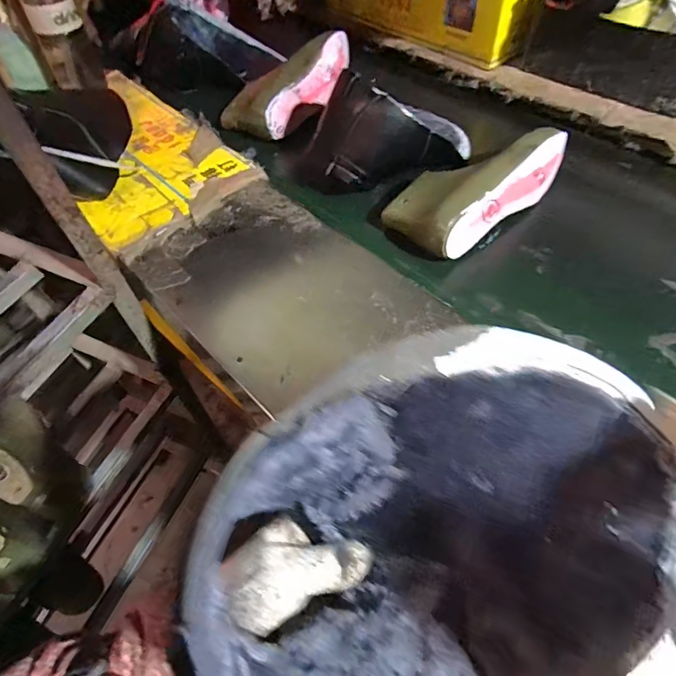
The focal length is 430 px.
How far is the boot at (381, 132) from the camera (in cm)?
60.5
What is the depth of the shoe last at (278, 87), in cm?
72.8
